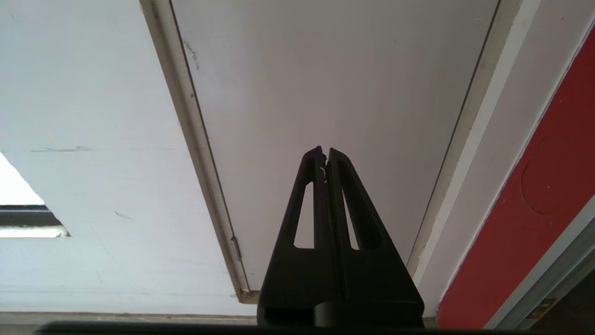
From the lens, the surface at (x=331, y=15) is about 461 millimeters away.
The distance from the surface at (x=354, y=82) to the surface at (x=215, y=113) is 263 millimeters.
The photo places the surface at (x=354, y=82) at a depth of 526 millimeters.
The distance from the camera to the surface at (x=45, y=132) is 578 millimeters.
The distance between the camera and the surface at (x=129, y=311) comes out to 1052 millimeters.
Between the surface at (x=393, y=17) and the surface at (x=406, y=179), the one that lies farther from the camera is the surface at (x=406, y=179).
